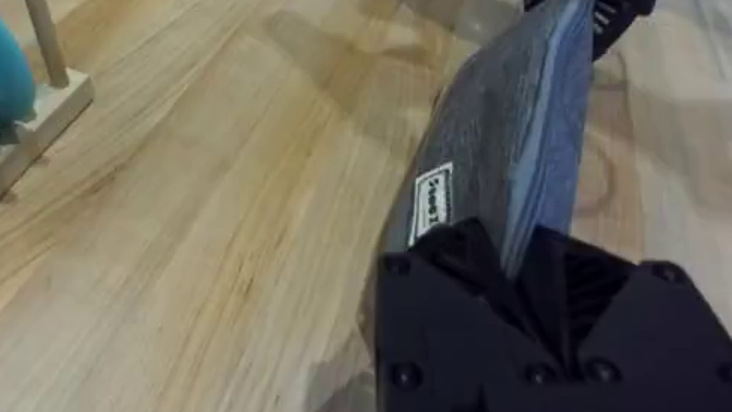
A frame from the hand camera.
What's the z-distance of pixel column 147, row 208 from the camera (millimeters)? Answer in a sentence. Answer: The z-distance from the camera to pixel column 147, row 208 is 253 millimeters.
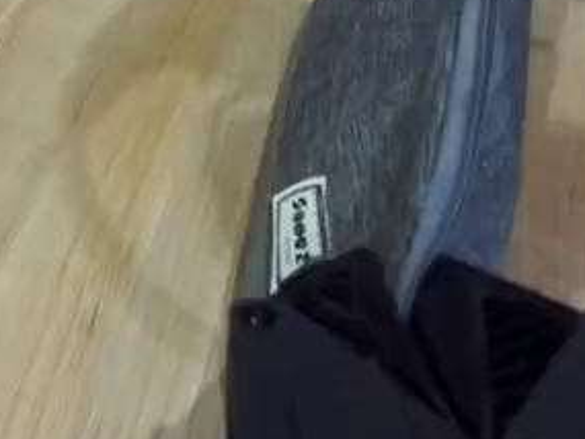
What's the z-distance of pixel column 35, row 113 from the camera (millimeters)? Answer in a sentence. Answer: The z-distance from the camera to pixel column 35, row 113 is 287 millimeters.
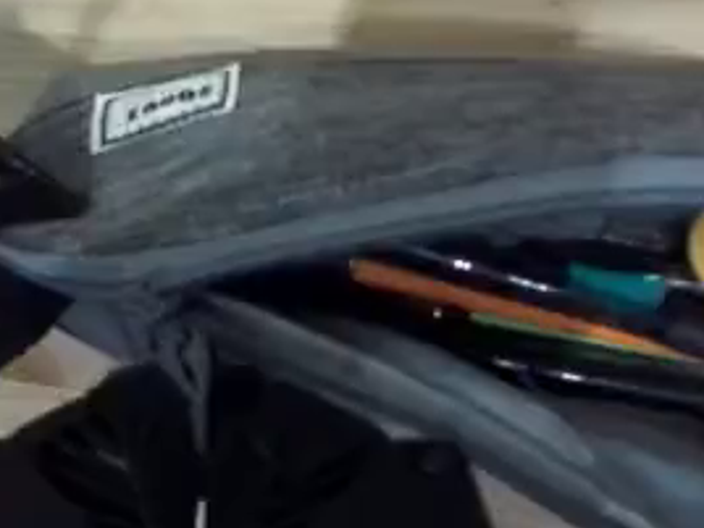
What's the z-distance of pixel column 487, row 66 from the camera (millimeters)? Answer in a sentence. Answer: The z-distance from the camera to pixel column 487, row 66 is 225 millimeters.
